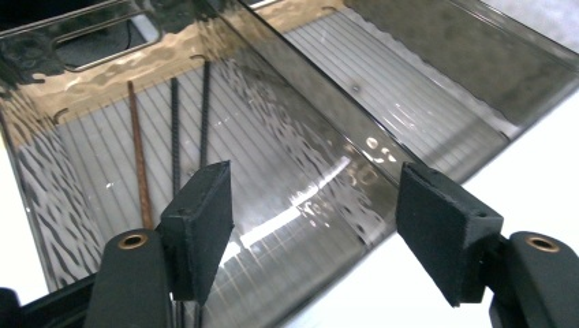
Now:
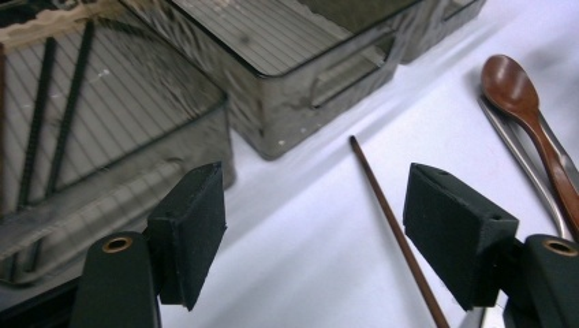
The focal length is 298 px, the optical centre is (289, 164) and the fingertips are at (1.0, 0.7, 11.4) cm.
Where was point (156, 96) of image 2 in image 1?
[278, 148]
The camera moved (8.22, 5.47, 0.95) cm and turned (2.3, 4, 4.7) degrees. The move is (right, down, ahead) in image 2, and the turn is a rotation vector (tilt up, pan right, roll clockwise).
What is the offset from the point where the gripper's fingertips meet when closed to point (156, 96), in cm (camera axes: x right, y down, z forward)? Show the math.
Match in image 1: (278, 148)
Lens distortion: small
Without the rotation = (278, 148) rotated by (-2.3, -4, -4.7) degrees = (256, 162)
Disparity in x = 256 − 156 = 100 px
Pixels from centre = 256 − 289 = -33 px
Depth = (focal length × move right − pixels from centre × move ahead) ÷ disparity = (298 × 8.22 − (-33) × 0.95) ÷ 100 = (2449.56 − (-31.35)) ÷ 100 = 2480.91 ÷ 100 = 24.8 cm
Right of the camera = (x − centre x) × depth ÷ focal length = (156 − 289) × 24.8 ÷ 298 = -11.1 cm
Down from the camera = (y − centre y) × depth ÷ focal length = (96 − 164) × 24.8 ÷ 298 = -5.7 cm
From the fingertips = (right, down, depth) − fingertips = (-11.1, -5.7, 24.8) − (1.0, 0.7, 11.4) = (-12.1, -6.4, 13.4) cm
Would the fingertips close on that exact spot? no
